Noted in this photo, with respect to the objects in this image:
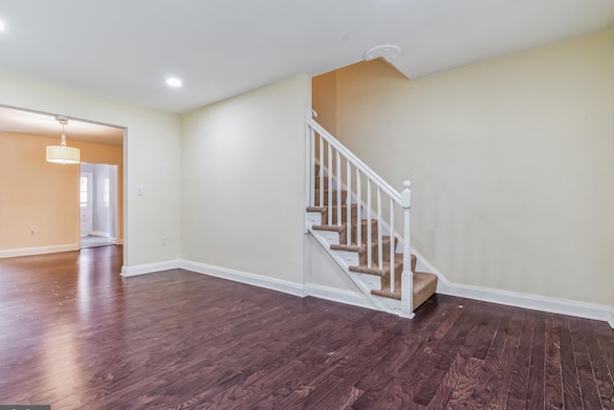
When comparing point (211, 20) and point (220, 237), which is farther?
point (220, 237)

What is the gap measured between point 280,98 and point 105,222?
833 cm

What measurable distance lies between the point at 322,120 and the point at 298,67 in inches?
51.1

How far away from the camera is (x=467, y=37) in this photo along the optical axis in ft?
8.38

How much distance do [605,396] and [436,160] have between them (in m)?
2.28

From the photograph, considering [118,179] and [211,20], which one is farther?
[118,179]

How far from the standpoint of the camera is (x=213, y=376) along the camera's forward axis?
1787mm

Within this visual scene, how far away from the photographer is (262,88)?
3664 millimetres

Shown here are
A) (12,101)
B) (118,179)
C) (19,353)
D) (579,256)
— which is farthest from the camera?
(118,179)

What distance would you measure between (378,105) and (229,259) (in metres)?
2.69

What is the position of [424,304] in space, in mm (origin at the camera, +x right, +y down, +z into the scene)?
(1127, 950, 2942)

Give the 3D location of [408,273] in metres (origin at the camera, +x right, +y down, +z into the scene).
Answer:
(0.86, 0.58, 2.63)

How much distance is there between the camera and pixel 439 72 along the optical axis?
325 cm

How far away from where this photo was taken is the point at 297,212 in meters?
3.33

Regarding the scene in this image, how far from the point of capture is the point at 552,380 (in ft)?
5.52

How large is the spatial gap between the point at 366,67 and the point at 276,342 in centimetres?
326

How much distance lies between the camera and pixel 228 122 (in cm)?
406

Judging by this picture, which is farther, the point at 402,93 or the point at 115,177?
the point at 115,177

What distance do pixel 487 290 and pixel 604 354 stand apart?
3.54ft

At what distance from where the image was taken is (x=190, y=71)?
10.5ft

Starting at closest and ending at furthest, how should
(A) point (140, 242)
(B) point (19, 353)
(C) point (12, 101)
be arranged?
(B) point (19, 353) < (C) point (12, 101) < (A) point (140, 242)

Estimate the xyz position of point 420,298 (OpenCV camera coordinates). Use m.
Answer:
(1.05, 0.86, 2.84)

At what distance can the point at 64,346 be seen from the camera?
2.17 meters
